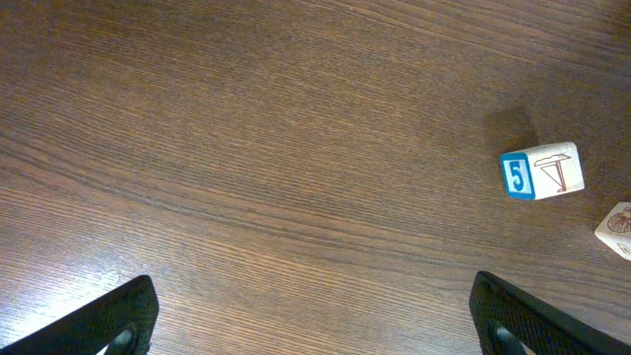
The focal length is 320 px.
**Find the distance between the pale wooden block near (x=542, y=172) and the camera. Answer in a sentence.**
The distance from the camera to the pale wooden block near (x=542, y=172) comes out to 193 mm.

**In this wrist-cam shot, is the pale wooden block near (x=542, y=172) right of the fingers? True or false?**
True.

